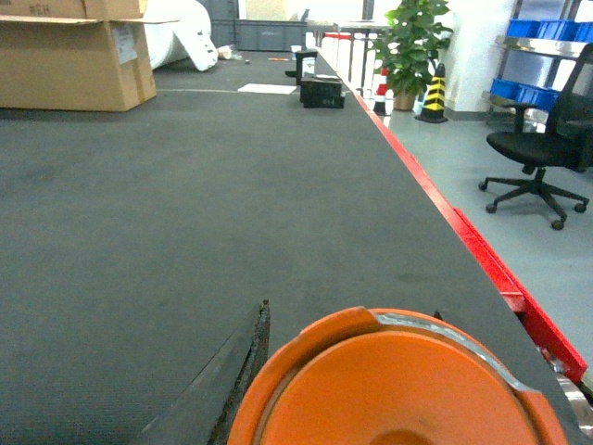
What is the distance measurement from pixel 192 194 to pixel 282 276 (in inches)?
11.53

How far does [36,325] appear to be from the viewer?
1.275 feet

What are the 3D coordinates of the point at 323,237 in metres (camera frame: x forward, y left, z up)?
(0.556, -0.029, -0.011)

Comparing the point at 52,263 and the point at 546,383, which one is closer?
the point at 546,383

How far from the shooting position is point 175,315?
1.334 feet

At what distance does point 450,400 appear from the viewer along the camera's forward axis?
0.070 meters

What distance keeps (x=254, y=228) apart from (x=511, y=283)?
1.197 feet

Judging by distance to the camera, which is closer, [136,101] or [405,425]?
[405,425]

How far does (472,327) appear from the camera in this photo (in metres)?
0.411

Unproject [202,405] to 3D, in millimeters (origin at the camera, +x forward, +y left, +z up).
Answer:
(63, 17, -30)

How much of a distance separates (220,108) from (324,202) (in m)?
0.721

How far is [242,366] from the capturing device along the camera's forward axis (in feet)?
0.236

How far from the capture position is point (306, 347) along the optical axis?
0.074 metres

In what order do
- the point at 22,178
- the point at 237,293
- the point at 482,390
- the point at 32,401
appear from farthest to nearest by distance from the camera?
1. the point at 22,178
2. the point at 237,293
3. the point at 32,401
4. the point at 482,390

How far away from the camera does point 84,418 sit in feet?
1.014

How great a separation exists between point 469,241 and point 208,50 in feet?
6.059

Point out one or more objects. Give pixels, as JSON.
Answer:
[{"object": "orange cap", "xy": [398, 384]}]

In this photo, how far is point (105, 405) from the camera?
31.9 cm
